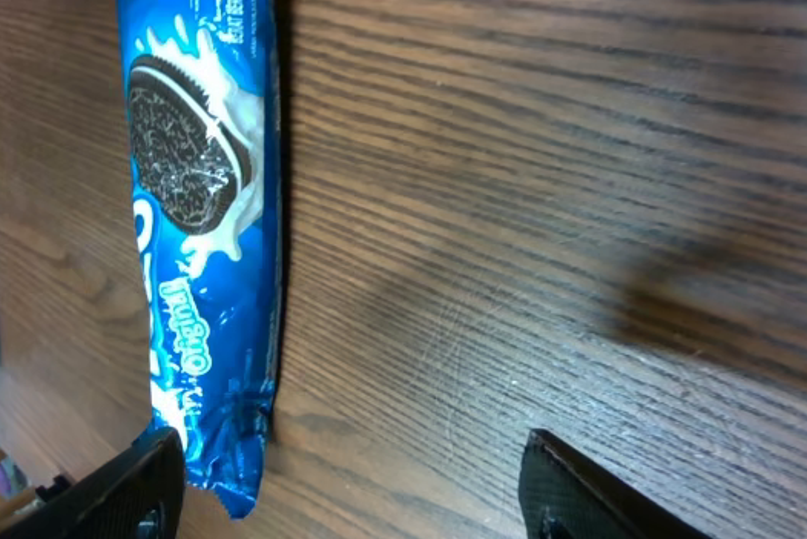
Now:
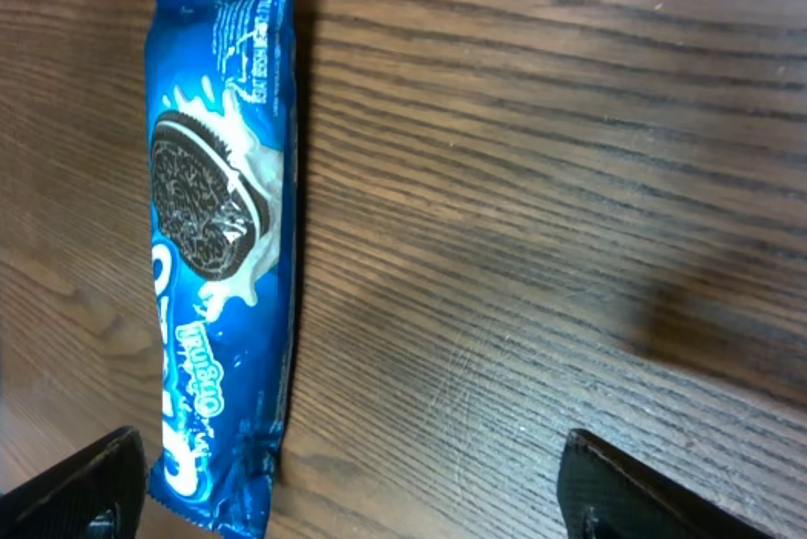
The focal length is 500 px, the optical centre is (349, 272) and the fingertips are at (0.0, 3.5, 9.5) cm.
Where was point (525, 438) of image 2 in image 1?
[517, 392]
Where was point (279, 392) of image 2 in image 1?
[269, 350]
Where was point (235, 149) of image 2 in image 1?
[212, 94]
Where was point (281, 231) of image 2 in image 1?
[264, 182]
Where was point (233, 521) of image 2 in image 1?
[227, 480]
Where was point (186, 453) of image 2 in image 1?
[175, 412]
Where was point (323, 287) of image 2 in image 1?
[311, 241]
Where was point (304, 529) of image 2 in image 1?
[298, 487]
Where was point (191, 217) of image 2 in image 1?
[170, 168]
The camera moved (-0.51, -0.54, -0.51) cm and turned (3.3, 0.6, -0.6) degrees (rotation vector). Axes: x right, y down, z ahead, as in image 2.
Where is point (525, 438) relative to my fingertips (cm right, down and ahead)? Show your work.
In image 1: (517, 392)
Lens distortion: small
Corrected for the turn = (517, 392) rotated by (-3.3, -0.6, 0.6) degrees = (512, 424)
Disparity in y = 424 - 438 = -14 px
Pixels from centre = 424 - 272 = 152 px
Depth = (focal length * move down - pixels from centre * move ahead) / disparity = (500 * (-0.54) - 152 * (-0.51)) / (-14) = (-270 - (-77.52)) / (-14) = -192.48 / (-14) = 13.7 cm
Right of the camera = (x - centre x) * depth / focal length = (525 - 349) * 13.7 / 500 = 4.8 cm
Down from the camera = (y - centre y) * depth / focal length = (438 - 272) * 13.7 / 500 = 4.5 cm
From the fingertips = (right, down, depth) - fingertips = (4.8, 4.5, 13.7) - (0.0, 3.5, 9.5) = (4.8, 1.0, 4.2) cm
Between the fingers? no
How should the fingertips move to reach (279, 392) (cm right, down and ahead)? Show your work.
In image 1: (269, 350)
Lens distortion: small
Corrected for the turn = (269, 350) rotated by (-3.3, -0.6, 0.6) degrees = (262, 379)
Disparity in x = 262 - 279 = -17 px
Pixels from centre = 262 - 349 = -87 px
Depth = (focal length * move right - pixels from centre * move ahead) / disparity = (500 * (-0.51) - (-87) * (-0.51)) / (-17) = (-255 - 44.37) / (-17) = -299.37 / (-17) = 17.6 cm
Right of the camera = (x - centre x) * depth / focal length = (279 - 349) * 17.6 / 500 = -2.5 cm
Down from the camera = (y - centre y) * depth / focal length = (392 - 272) * 17.6 / 500 = 4.2 cm
From the fingertips = (right, down, depth) - fingertips = (-2.5, 4.2, 17.6) - (0.0, 3.5, 9.5) = (-2.5, 0.7, 8.1) cm
Between the fingers? no
